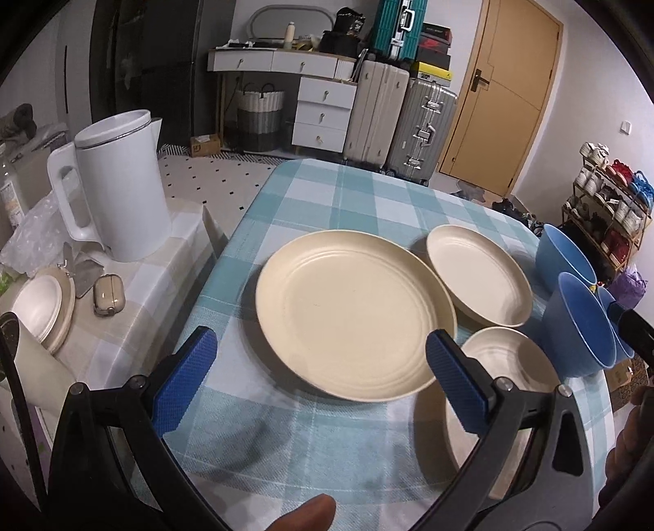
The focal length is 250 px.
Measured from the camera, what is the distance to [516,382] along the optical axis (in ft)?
0.725

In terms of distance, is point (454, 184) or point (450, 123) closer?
point (450, 123)

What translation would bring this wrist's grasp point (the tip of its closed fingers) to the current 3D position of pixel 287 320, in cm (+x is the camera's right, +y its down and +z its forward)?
(-3.4, 3.5, 13.2)

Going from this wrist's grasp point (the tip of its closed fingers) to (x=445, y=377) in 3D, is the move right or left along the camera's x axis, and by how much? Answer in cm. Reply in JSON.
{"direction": "right", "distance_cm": 5.1}

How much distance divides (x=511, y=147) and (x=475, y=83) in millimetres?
855

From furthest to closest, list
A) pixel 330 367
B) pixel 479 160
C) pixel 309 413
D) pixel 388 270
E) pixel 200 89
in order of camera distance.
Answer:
pixel 479 160 > pixel 200 89 > pixel 388 270 > pixel 330 367 > pixel 309 413

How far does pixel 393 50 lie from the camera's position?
1296mm

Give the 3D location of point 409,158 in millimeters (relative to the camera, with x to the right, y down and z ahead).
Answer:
(713, -778, 1805)

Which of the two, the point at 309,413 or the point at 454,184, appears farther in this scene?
the point at 454,184

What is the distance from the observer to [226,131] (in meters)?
2.071

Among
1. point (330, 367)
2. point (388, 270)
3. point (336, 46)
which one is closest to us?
point (330, 367)

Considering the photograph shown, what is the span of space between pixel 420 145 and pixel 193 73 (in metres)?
1.911

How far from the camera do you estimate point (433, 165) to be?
1791mm

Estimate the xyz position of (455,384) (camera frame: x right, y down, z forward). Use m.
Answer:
(0.051, 0.048, 0.074)

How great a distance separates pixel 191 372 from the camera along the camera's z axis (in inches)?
3.16

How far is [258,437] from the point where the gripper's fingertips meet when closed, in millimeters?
139

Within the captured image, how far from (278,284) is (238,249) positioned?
0.302 ft

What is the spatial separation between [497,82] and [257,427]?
297.8cm

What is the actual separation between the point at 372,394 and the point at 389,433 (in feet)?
0.154

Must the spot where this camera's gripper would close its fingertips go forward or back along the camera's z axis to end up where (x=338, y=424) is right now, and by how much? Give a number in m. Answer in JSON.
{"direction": "forward", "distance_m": 0.061}

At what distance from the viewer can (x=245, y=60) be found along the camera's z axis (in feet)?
4.558

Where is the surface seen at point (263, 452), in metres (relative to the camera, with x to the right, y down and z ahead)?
(-0.048, 0.168, 0.161)

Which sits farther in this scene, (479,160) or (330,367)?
(479,160)

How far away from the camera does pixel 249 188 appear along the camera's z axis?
4.948ft

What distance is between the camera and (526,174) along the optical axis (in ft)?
6.970

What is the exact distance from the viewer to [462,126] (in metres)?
2.024

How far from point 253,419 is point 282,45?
2.112m
